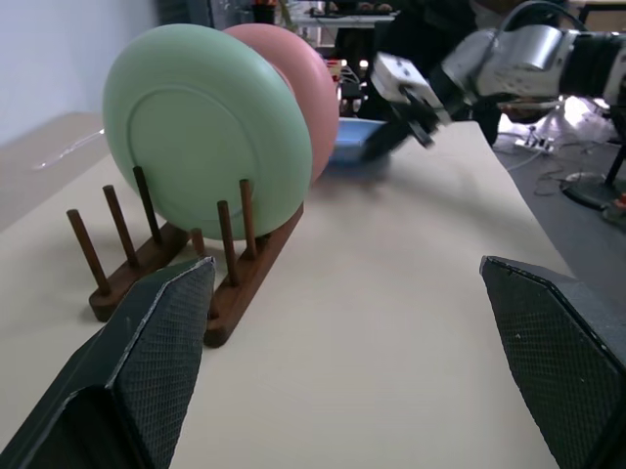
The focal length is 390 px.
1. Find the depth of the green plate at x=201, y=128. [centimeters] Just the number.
29.7
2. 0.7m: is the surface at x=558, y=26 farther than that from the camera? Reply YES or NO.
NO.
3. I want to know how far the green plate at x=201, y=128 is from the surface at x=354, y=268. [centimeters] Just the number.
18.1
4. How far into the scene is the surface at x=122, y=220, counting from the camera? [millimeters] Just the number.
313
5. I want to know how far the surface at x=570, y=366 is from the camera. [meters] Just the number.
0.068
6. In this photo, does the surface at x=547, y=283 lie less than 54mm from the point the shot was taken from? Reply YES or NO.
NO.
